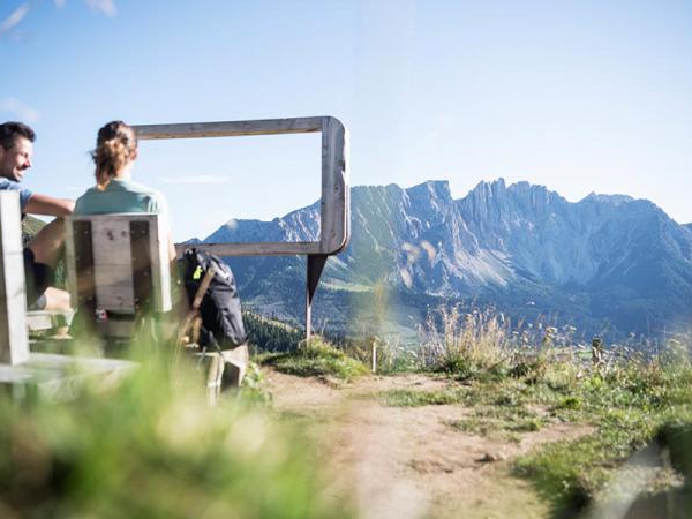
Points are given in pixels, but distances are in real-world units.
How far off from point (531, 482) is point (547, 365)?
420 centimetres

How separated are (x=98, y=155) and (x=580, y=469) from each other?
11.7ft

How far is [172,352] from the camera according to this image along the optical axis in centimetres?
270

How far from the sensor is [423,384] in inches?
262

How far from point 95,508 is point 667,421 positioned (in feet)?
14.4

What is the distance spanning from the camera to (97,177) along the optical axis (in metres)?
3.53

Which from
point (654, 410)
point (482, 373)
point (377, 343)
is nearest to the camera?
point (654, 410)

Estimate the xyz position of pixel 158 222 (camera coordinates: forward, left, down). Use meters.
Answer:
(2.80, 0.95, -0.19)

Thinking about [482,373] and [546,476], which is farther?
[482,373]

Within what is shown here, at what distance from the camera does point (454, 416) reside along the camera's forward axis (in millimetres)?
5063

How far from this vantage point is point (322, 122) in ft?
19.7

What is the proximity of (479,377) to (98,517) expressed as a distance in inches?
261

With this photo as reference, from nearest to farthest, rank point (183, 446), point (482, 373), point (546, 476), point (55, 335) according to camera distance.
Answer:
point (183, 446), point (546, 476), point (55, 335), point (482, 373)

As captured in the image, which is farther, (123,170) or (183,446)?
(123,170)

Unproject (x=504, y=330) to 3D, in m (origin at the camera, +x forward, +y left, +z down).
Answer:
(8.64, -2.46, 1.10)

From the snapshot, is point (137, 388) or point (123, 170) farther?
point (123, 170)

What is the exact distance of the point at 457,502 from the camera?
10.1ft

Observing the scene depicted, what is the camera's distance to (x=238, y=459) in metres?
1.06

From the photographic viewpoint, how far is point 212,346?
3263 millimetres

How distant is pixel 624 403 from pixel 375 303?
13.8ft

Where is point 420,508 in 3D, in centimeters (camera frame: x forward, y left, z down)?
(269, -36, 120)

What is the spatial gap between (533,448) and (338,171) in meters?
3.33

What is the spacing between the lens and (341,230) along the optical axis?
596 cm
